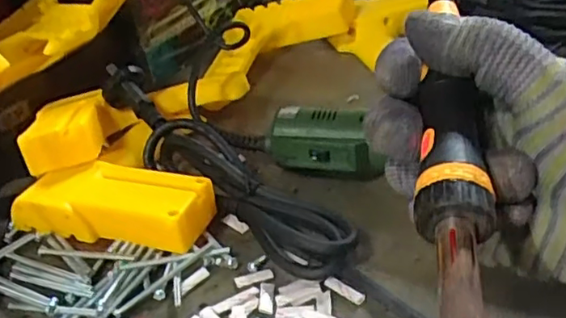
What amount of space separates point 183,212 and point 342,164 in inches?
4.06

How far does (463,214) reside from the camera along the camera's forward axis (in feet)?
0.603

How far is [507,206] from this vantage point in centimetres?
21.5

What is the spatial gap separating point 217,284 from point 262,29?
32.5 centimetres

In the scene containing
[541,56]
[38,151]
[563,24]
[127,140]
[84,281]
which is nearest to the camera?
[541,56]

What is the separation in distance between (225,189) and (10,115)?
0.604 feet

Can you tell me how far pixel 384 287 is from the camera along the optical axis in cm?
30.4

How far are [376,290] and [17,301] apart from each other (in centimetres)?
19.2

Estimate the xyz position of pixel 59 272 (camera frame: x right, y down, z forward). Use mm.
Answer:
(-124, 63, 336)

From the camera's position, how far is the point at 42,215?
1.157 ft

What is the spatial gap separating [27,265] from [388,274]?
203 mm

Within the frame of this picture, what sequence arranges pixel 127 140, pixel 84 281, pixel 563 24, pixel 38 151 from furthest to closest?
pixel 563 24 → pixel 127 140 → pixel 38 151 → pixel 84 281

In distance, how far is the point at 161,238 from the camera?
33.3 cm

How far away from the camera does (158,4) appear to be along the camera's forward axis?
1.677 feet

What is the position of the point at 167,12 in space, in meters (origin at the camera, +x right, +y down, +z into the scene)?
(-0.099, -0.126, 0.519)

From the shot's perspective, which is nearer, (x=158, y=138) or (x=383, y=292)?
(x=383, y=292)

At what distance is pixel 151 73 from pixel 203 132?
15.9 cm

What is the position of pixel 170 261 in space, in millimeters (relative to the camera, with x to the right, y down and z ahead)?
(-62, 56, 331)

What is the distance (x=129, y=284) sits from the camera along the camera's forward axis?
1.069ft

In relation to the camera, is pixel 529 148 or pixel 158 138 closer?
pixel 529 148

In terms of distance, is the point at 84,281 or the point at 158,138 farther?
the point at 158,138

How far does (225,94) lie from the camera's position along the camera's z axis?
0.435 m

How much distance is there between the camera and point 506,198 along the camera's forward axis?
0.699 feet
